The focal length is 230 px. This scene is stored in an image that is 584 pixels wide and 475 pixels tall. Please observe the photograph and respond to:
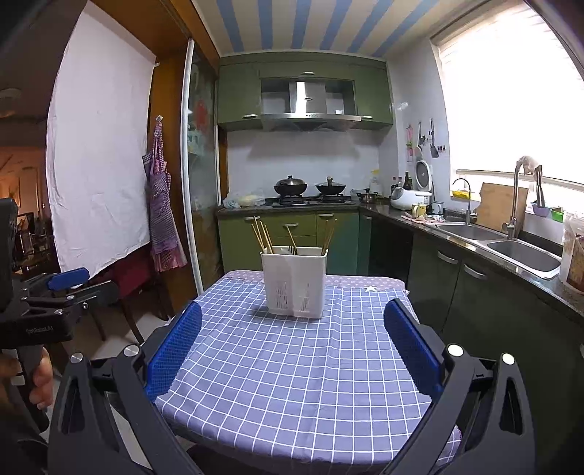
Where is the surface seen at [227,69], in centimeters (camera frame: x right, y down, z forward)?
(-62.0, -170.1, 167.8)

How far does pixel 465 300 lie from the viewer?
0.67 meters

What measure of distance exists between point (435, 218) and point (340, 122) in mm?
1320

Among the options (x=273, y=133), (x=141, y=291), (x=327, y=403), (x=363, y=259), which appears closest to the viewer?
(x=327, y=403)

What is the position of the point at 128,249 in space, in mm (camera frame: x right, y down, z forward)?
(-958, 46, 1083)

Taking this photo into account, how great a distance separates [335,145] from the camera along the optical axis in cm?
231.6

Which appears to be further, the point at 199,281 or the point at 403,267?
the point at 199,281

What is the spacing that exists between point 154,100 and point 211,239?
1.22 metres

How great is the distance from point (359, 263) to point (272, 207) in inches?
37.74

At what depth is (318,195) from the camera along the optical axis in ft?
8.03

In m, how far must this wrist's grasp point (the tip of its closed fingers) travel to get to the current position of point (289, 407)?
0.26

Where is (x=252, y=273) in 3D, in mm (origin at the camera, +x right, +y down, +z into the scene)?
(-134, 113, 785)

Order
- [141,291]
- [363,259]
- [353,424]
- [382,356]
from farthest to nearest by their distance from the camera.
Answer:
1. [363,259]
2. [141,291]
3. [382,356]
4. [353,424]

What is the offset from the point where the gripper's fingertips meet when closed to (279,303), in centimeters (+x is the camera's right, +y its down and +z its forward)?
(-2.6, 11.1, 38.9)

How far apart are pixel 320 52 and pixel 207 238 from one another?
2109 millimetres

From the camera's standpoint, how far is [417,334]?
0.253 feet

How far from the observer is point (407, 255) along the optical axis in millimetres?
1172

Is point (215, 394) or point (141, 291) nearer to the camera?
point (215, 394)

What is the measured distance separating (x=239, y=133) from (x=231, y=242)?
1219mm

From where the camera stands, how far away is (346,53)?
5.427 ft

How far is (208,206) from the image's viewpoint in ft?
5.88

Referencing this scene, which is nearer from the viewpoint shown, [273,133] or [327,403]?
[327,403]

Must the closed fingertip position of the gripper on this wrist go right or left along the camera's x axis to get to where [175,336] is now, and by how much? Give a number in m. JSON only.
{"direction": "left", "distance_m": 0.052}

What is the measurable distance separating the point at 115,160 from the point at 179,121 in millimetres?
521

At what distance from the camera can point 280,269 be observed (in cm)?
48.9

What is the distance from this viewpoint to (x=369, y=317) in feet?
1.61

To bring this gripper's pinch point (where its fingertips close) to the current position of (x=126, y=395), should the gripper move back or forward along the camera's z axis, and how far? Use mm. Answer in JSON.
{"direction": "back", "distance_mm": 87}
